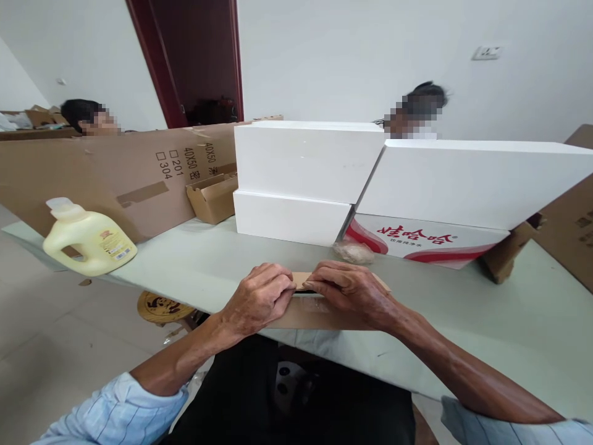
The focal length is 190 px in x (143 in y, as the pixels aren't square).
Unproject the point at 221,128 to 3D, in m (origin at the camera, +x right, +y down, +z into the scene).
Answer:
(-0.264, -0.434, 0.647)

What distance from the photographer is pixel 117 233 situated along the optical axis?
468 millimetres

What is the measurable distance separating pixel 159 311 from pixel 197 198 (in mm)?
569

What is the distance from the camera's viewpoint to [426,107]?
3.625 feet

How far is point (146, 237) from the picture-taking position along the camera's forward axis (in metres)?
0.594

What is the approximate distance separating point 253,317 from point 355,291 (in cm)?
13.4

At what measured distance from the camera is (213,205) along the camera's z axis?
687 millimetres

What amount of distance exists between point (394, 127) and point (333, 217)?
107.8cm

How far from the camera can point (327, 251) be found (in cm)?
67.2

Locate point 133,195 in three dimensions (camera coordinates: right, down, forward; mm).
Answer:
(-486, -109, 504)

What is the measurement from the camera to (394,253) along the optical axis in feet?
2.274

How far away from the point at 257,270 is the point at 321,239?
16.14 inches

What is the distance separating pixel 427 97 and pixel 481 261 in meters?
1.038

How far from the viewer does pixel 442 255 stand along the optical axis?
0.654m

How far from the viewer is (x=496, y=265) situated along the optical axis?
633mm

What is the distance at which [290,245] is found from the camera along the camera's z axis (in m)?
0.688

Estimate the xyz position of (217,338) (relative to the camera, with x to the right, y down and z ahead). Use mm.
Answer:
(-101, 197, 234)

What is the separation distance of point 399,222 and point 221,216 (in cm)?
59.6
